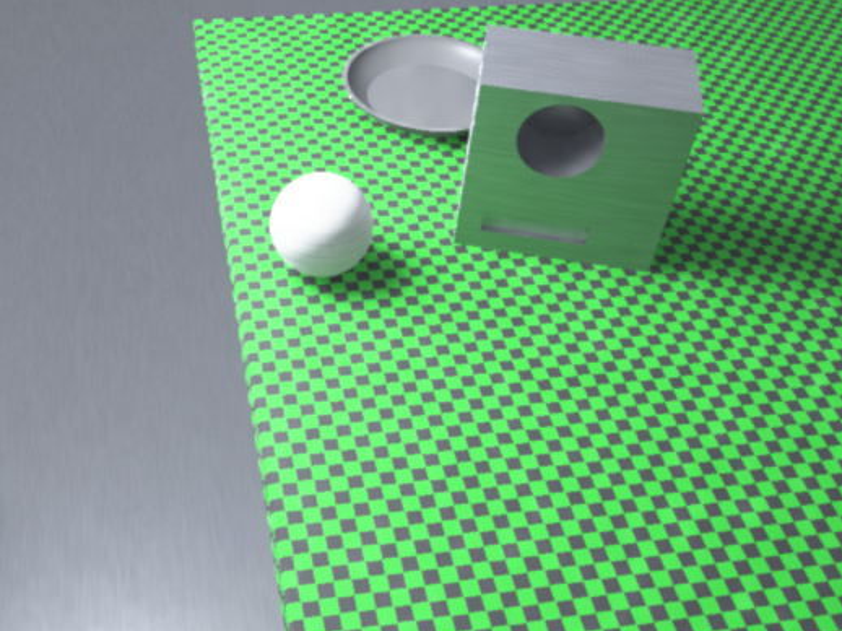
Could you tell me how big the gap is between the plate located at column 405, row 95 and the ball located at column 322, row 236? 11.6 centimeters
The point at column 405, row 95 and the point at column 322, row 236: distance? 24.7 centimeters
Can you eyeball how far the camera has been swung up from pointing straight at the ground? 46°
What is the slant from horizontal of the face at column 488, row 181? 90°
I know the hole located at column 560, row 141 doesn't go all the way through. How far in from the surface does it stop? 4.5 centimeters
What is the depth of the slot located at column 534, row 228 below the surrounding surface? 0.4 centimeters
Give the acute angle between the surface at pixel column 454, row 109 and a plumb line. 90°
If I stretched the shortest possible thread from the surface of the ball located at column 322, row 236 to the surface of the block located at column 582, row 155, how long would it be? 6.1 centimeters
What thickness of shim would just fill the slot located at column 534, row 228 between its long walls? 1.6 centimeters
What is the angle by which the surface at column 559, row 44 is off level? 0°
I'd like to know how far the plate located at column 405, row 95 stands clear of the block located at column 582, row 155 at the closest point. 3.7 centimeters
